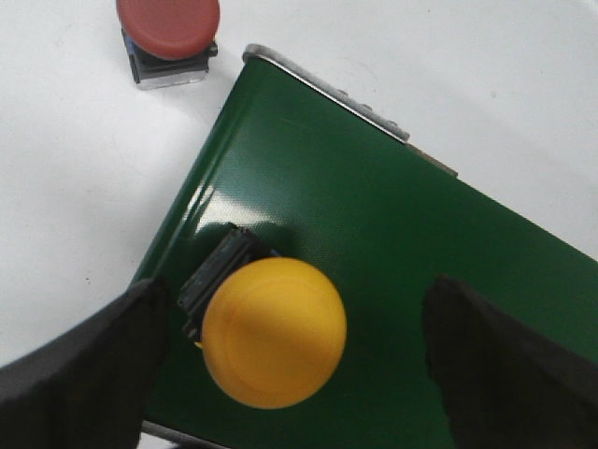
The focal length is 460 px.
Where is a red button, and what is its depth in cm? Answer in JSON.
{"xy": [171, 28], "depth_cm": 17.8}
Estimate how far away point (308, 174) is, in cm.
19.8
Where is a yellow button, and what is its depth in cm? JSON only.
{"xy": [275, 325], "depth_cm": 13.0}
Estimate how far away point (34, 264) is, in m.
0.230
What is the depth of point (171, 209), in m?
0.189
